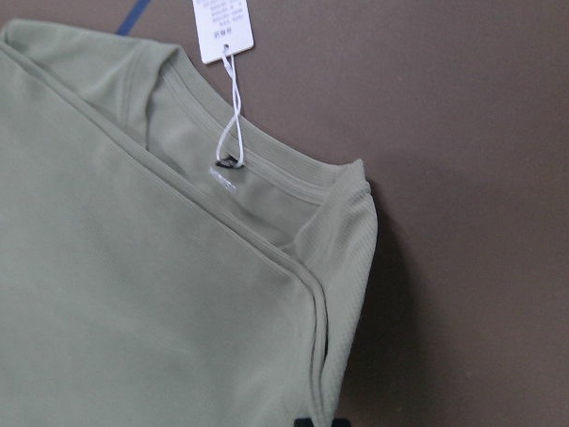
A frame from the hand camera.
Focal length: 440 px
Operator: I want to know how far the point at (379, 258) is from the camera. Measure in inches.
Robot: The depth is 10.2 in.
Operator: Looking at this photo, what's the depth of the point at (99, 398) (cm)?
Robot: Roughly 29.7 cm from the viewpoint.
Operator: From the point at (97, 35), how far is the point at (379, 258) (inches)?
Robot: Approximately 10.4 in.
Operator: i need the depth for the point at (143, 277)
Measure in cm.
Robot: 30.9 cm or so.
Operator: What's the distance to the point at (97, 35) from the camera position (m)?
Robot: Roughly 0.327 m from the viewpoint.
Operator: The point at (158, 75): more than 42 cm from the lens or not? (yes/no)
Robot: no
